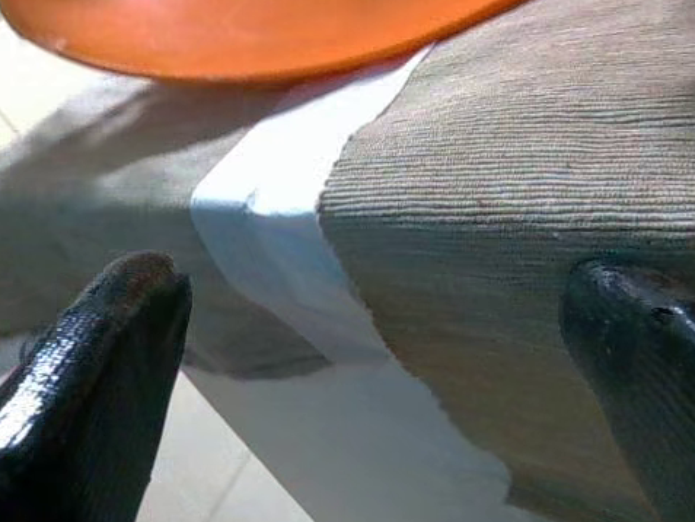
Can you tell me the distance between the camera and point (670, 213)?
91mm

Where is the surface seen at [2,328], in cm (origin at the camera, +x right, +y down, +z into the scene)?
(-18.6, 3.6, 31.1)

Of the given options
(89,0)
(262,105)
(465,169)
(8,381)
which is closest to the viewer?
(8,381)

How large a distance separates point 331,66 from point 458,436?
0.413 feet

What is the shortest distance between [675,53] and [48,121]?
27.4 cm

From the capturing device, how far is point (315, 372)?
215mm

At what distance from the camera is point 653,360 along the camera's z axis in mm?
77

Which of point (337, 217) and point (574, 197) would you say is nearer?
point (574, 197)

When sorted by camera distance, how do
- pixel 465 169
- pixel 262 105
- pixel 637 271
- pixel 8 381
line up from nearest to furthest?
1. pixel 8 381
2. pixel 637 271
3. pixel 465 169
4. pixel 262 105

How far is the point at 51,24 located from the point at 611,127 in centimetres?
21.1

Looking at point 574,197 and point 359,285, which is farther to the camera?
point 359,285

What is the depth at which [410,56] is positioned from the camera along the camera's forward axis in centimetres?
17.9

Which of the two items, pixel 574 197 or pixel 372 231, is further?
pixel 372 231

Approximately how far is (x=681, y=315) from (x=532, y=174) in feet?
0.134

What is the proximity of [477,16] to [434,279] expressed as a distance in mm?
98

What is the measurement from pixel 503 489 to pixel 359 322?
0.093m

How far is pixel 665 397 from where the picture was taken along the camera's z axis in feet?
0.249

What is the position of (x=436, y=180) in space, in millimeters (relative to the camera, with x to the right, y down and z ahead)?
(18, -16, 119)

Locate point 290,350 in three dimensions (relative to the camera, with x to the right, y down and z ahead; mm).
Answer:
(-20, 31, 206)

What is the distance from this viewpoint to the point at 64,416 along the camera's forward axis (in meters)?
0.060

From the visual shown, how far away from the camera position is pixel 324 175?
0.143m

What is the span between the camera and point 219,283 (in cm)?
18.5

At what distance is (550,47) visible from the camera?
0.474 feet
